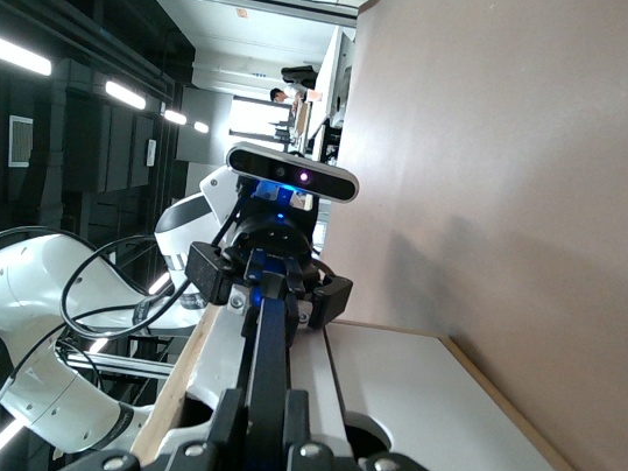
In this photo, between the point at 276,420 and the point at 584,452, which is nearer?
the point at 276,420

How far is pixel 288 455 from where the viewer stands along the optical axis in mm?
118

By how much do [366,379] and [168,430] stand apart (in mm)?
124

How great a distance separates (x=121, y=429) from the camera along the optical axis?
2.418ft

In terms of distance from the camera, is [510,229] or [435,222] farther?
[435,222]

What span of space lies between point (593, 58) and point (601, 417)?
0.196 m

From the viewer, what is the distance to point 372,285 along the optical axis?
2.287 ft

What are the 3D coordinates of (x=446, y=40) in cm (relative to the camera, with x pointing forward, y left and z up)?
(53.6, -15.4, 22.6)

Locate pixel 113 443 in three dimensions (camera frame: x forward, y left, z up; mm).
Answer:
(717, 332, -345)

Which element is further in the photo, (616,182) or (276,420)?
(616,182)

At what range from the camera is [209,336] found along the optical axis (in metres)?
0.280

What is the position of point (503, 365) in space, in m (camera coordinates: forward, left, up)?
(0.301, -0.126, -0.087)

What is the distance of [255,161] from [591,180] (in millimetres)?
220

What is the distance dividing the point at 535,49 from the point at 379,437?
287mm

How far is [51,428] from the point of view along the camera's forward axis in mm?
661

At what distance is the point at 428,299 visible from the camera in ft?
1.498

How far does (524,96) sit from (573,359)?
19.3 cm

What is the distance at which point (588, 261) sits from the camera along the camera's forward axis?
9.47 inches

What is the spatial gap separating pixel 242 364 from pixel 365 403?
0.071m

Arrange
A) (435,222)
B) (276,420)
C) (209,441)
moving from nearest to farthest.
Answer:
(209,441) < (276,420) < (435,222)

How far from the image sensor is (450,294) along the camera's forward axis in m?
0.407

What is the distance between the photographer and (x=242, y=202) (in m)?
0.364

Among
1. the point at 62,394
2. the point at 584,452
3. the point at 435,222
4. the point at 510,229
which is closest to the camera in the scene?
the point at 584,452
